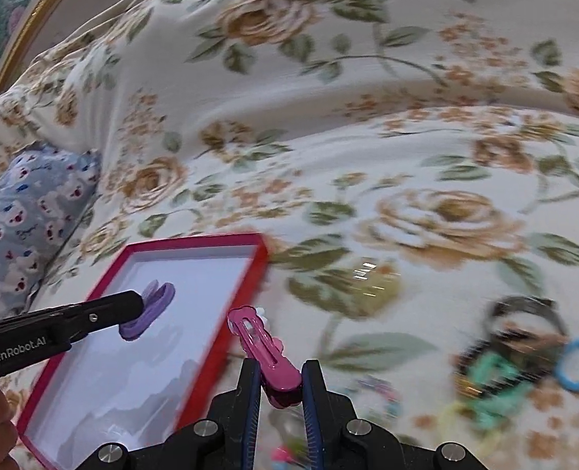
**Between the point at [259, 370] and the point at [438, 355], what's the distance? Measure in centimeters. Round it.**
13 cm.

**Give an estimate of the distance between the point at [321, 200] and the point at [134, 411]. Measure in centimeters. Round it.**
30 cm.

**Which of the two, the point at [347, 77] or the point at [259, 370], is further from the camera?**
The point at [347, 77].

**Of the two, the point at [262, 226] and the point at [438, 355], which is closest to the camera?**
The point at [438, 355].

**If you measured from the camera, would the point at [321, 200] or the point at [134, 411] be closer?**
The point at [134, 411].

